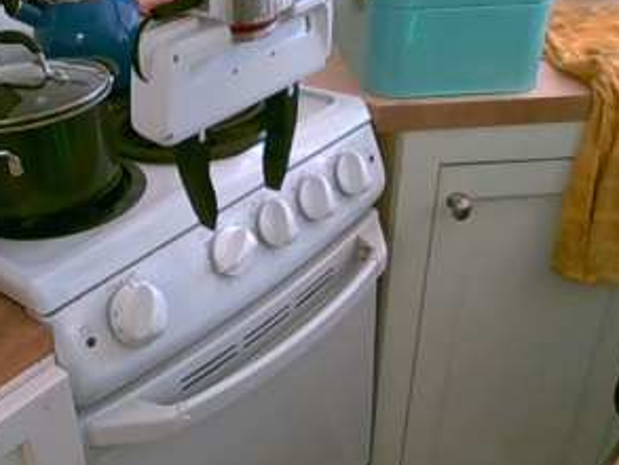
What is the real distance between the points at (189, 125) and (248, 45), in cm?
8.0
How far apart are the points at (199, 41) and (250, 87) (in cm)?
7.3
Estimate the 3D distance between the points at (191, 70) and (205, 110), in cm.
3.5
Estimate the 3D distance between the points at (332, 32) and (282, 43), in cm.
6.0
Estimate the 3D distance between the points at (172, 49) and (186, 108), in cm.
4.8
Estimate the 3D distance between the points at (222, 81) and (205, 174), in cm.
7.6
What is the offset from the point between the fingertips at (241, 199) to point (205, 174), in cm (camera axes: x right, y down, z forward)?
-3.2, -1.4, -6.3
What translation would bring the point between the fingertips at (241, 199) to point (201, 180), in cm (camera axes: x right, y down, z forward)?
-3.6, -0.9, -6.3
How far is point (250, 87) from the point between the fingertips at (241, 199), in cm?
11.1
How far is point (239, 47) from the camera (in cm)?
62.8
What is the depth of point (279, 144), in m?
0.72
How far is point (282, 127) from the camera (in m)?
0.71
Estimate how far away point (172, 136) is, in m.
0.61
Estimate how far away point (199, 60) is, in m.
0.60
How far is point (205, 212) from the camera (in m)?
0.69
